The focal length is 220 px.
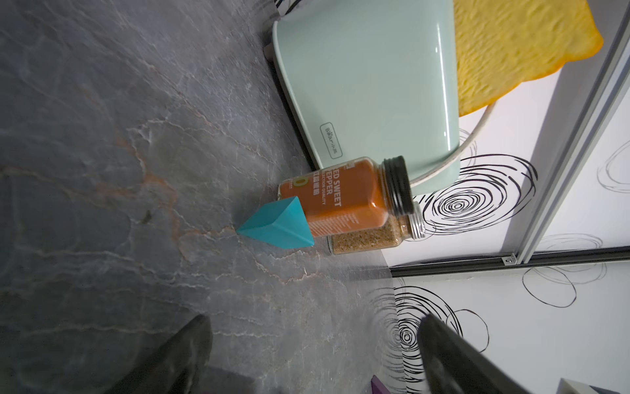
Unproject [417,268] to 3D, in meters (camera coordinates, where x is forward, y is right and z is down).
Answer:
(0.860, 0.411, 0.254)

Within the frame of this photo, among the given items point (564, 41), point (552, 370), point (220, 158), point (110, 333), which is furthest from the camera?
point (552, 370)

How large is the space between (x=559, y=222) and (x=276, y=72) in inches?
33.08

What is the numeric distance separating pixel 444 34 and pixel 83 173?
0.238 metres

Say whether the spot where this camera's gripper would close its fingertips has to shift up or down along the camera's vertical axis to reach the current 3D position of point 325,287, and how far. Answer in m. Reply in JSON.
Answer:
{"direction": "down", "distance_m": 0.044}

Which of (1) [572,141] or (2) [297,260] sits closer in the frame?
(2) [297,260]

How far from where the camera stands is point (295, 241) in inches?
6.38

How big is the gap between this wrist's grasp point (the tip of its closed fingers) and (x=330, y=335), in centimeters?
17.3

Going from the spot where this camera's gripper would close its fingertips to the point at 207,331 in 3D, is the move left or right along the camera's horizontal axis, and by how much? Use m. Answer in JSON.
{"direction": "left", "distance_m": 0.044}

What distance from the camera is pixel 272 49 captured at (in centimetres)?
21.3

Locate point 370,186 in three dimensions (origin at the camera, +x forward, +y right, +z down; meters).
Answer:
(0.154, 0.040, -0.009)

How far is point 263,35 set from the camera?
227 mm

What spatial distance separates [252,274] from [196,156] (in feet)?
0.256

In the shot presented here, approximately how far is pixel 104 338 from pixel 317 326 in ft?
0.582

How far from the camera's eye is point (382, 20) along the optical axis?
0.175 m

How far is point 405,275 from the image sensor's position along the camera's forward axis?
874 mm

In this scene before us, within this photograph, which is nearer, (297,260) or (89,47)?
(89,47)

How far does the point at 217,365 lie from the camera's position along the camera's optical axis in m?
0.111

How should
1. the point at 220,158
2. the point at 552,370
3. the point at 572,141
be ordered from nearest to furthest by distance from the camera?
the point at 220,158, the point at 572,141, the point at 552,370

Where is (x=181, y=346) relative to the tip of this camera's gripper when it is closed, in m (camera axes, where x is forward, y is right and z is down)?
(-0.020, -0.045, -0.004)

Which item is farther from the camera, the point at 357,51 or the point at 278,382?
the point at 357,51

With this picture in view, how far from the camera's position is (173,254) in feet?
0.333

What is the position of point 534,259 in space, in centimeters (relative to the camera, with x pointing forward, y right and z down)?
(72.9, 73.6, 18.5)

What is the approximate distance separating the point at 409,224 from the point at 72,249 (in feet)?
0.861

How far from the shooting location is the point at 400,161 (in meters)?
0.155

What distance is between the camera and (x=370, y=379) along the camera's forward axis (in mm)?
344

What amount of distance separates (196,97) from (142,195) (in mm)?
66
